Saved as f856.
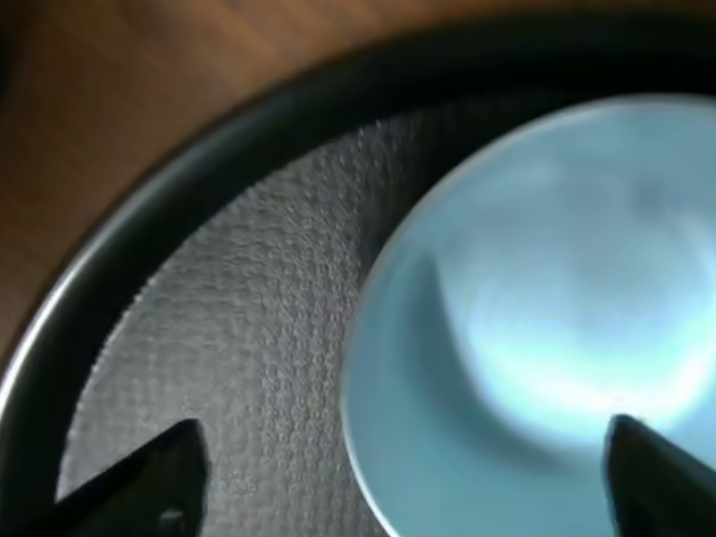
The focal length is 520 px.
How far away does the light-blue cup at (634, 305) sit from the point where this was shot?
About 0.141 m

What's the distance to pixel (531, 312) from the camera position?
About 0.146 m

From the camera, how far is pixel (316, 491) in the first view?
About 0.169 m

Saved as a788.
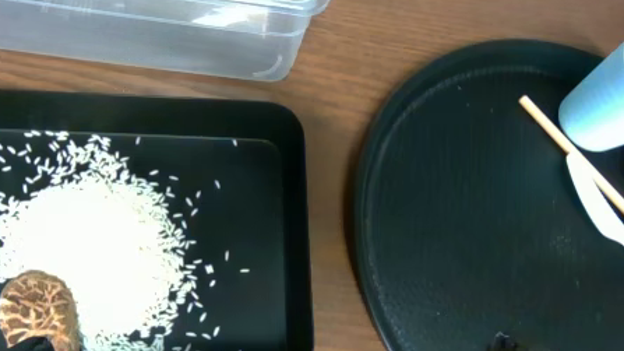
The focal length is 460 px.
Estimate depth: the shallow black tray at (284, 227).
About 0.329 m

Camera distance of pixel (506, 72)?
About 0.428 m

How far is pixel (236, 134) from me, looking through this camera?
About 0.344 m

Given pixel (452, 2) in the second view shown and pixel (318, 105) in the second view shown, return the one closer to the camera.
Pixel (318, 105) in the second view shown

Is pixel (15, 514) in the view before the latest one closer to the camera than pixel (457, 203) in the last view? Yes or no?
Yes

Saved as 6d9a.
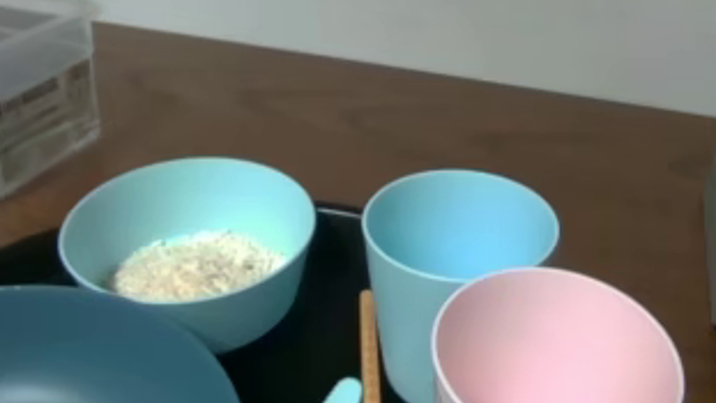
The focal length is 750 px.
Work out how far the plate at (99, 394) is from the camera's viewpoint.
About 0.308 m

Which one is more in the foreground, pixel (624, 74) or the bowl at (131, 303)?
The bowl at (131, 303)

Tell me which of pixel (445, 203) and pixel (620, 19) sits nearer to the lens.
Pixel (445, 203)

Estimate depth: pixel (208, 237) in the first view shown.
About 0.152 m

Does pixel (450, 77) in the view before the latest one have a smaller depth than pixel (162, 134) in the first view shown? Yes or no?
No

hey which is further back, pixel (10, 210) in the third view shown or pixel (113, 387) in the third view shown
Pixel (10, 210) in the third view shown

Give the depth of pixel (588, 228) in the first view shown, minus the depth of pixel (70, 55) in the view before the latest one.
-0.202 m

